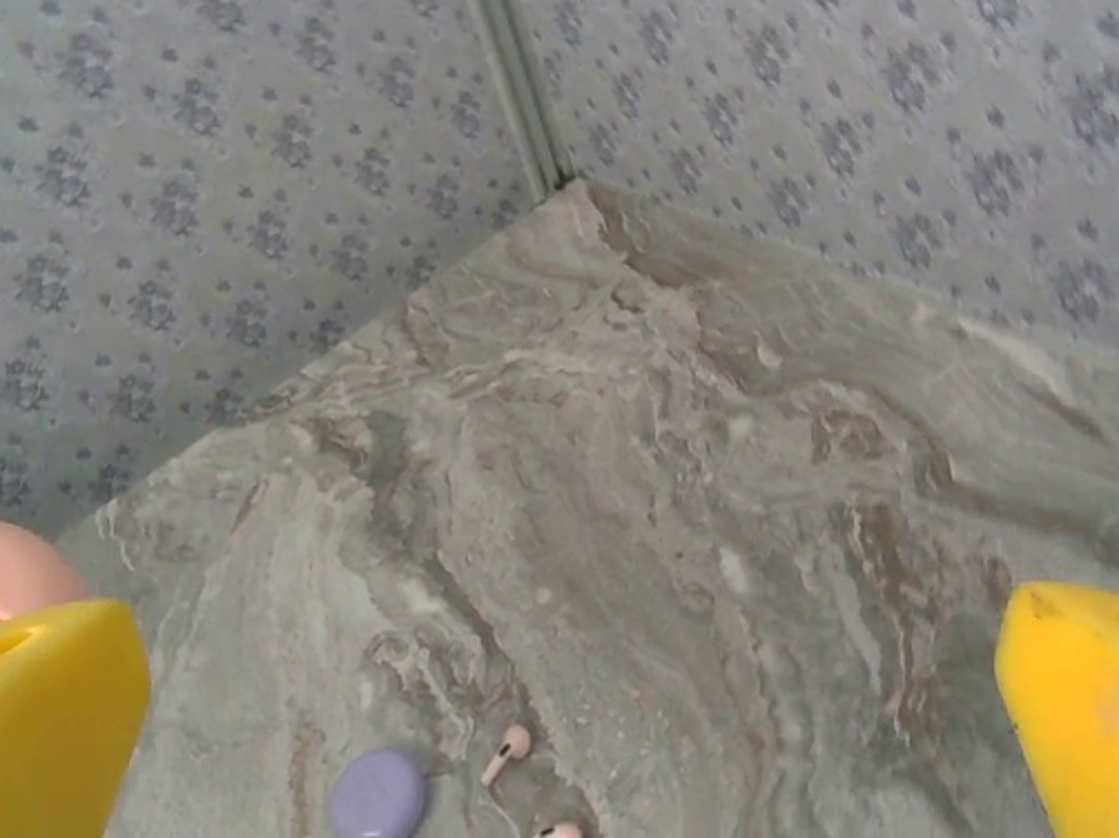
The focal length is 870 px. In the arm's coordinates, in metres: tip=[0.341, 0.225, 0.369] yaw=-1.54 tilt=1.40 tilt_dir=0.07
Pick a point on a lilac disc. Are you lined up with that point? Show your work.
Lilac disc: at (380, 798)
Going straight down, the gripper lands: below the picture
Error right in the picture ≈ -0.186 m
Error up in the picture ≈ 0.157 m
Picture right, in the arm's axes = (cos(yaw), sin(yaw)) = (cos(-1.54), sin(-1.54)) = (0.031, -1.000)
Picture up, in the arm's axes = (-sin(yaw), cos(yaw)) = (1.000, 0.031)
Move = error right · picture right + error up · picture up = -0.186 · (0.031, -1.000) + 0.157 · (1.000, 0.031) = (0.151, 0.191) m
Target = tip + move = (0.341, 0.225) + (0.151, 0.191) = (0.492, 0.416) m
Length of the move = √(0.151² + 0.191²) = 0.243 m
Lined up (within 0.02 m)? 0.243 ≥ 0.02, so no
